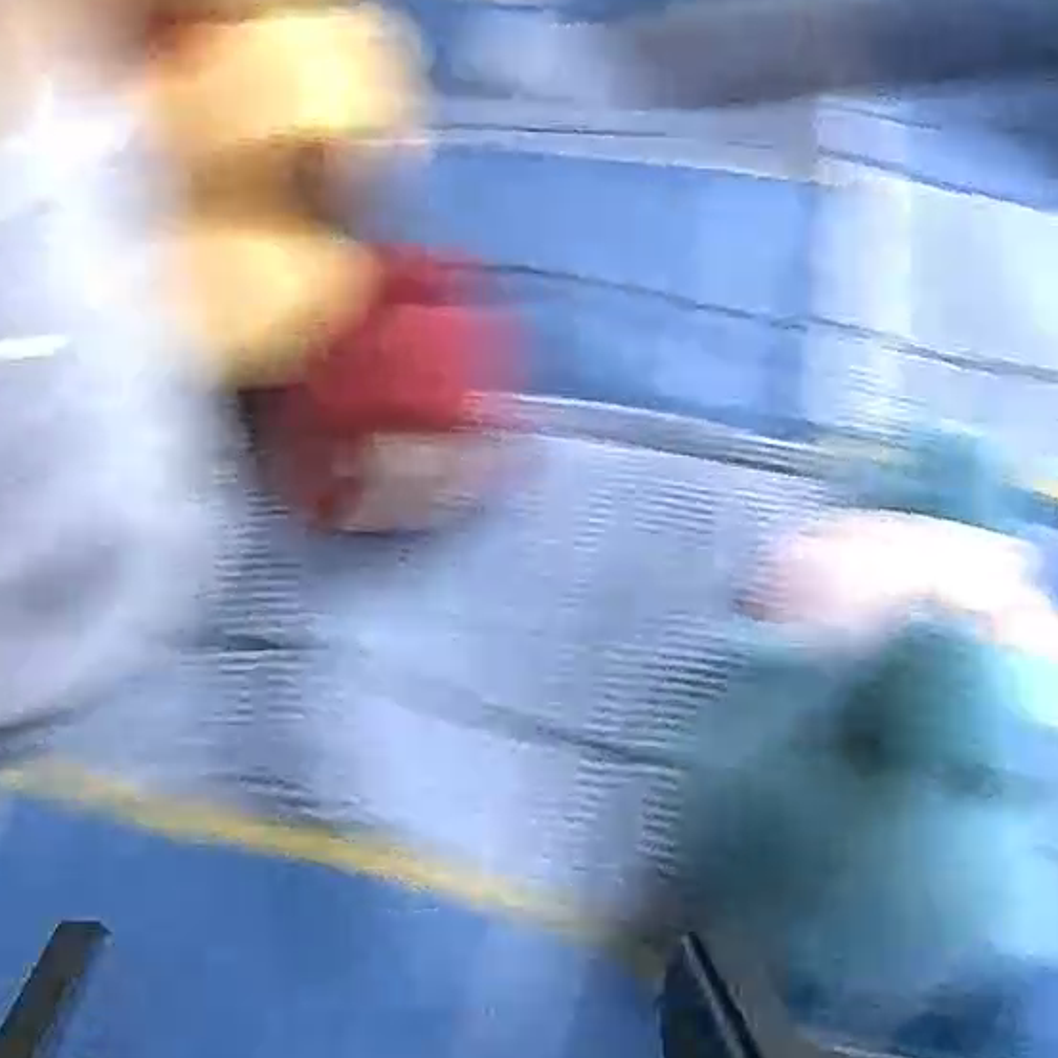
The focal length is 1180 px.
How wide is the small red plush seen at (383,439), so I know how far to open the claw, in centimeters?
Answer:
7.0 centimeters
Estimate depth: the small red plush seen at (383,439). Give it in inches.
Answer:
10.9 inches
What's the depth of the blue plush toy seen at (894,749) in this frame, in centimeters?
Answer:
18.3 centimeters
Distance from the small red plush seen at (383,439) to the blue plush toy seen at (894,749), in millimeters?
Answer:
144 millimeters
